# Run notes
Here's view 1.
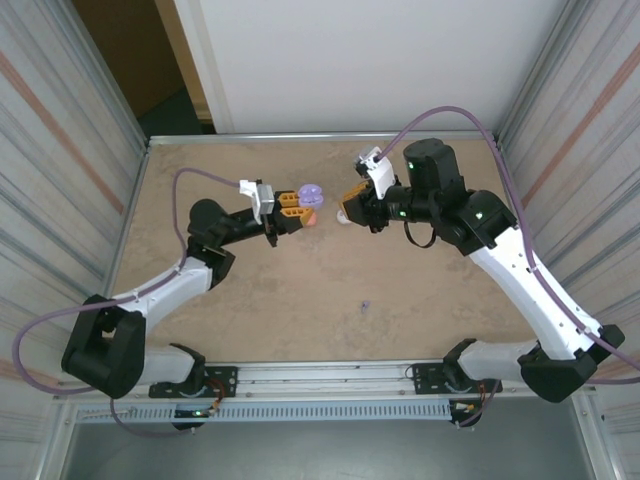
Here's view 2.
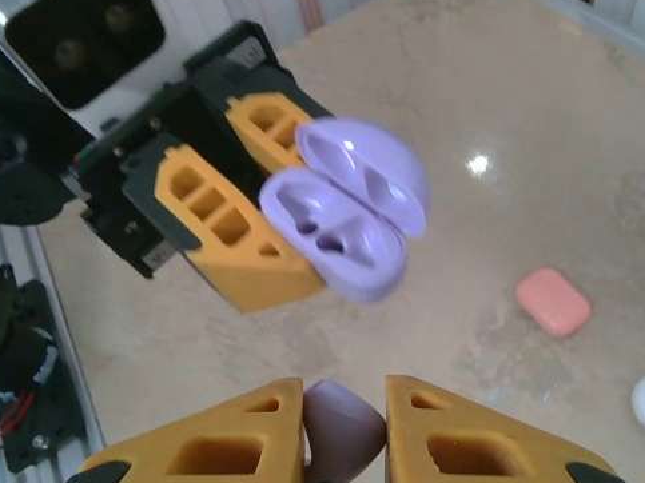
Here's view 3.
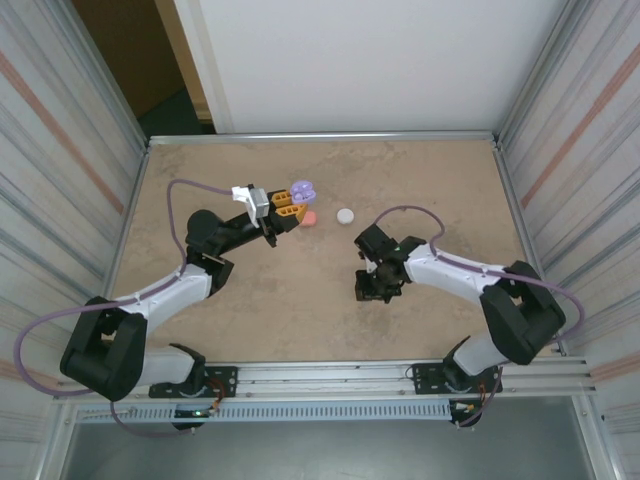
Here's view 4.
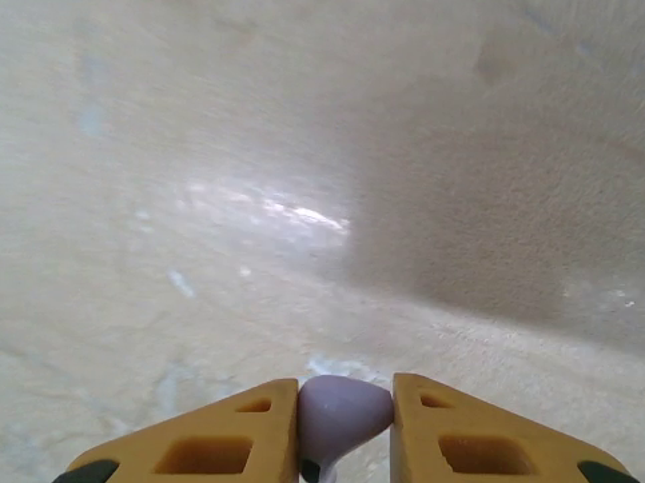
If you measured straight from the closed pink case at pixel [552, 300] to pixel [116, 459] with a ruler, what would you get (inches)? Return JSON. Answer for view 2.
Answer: {"estimate_in": 17.4}
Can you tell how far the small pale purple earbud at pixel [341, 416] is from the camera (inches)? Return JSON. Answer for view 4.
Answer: {"estimate_in": 3.4}
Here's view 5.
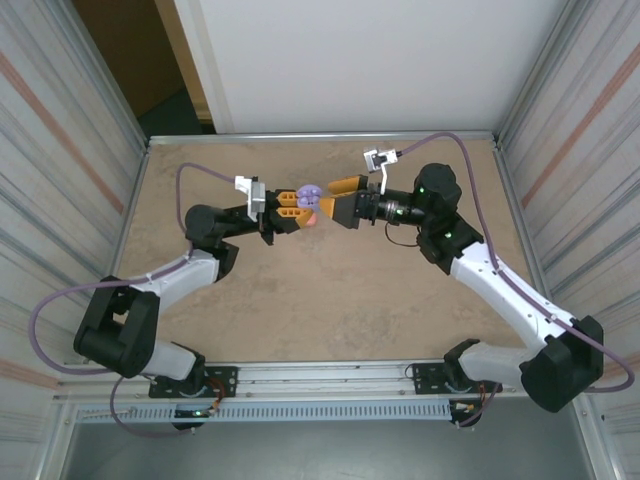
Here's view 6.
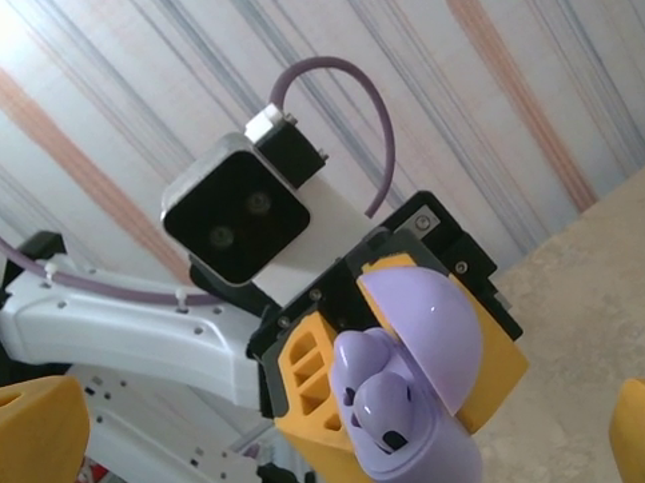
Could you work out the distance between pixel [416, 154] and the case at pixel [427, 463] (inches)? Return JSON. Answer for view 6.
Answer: {"estimate_in": 25.9}
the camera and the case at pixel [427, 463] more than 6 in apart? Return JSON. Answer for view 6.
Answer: {"estimate": false}
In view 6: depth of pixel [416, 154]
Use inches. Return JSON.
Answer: {"estimate_in": 28.7}
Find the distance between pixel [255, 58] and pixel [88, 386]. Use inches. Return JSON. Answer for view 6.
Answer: {"estimate_in": 17.2}
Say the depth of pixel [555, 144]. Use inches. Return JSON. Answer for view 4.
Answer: {"estimate_in": 3.6}
